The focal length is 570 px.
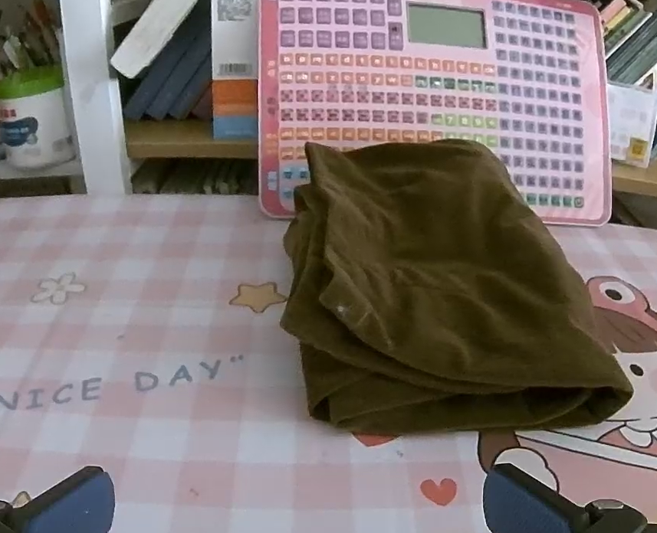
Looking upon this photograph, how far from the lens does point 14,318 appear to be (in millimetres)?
331

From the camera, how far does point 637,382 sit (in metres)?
0.303

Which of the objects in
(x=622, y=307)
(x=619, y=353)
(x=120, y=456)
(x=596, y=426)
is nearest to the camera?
(x=120, y=456)

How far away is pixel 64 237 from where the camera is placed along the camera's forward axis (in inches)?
16.74

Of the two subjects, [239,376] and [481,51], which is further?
[481,51]

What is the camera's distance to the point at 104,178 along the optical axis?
0.489 meters

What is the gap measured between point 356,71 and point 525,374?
291 millimetres

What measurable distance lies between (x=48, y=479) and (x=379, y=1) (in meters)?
0.420

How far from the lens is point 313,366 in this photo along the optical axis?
0.886ft

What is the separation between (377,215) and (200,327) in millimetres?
125

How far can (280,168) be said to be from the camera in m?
0.445

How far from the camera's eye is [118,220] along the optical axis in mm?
449

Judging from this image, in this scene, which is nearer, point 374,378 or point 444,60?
point 374,378

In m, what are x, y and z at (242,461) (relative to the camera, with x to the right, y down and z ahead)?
(-0.039, 0.088, 0.247)

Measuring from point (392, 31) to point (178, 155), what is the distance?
21.7 cm

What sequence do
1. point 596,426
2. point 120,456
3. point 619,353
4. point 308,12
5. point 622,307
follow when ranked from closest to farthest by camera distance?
point 120,456 < point 596,426 < point 619,353 < point 622,307 < point 308,12

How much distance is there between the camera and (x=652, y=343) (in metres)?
0.336

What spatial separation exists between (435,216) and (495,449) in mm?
147

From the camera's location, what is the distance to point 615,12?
482mm

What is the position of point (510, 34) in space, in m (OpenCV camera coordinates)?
(0.158, -0.205, 0.455)

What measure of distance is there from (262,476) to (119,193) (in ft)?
1.121

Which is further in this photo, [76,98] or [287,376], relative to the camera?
[76,98]

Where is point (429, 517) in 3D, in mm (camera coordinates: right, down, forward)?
(44, 105, 225)
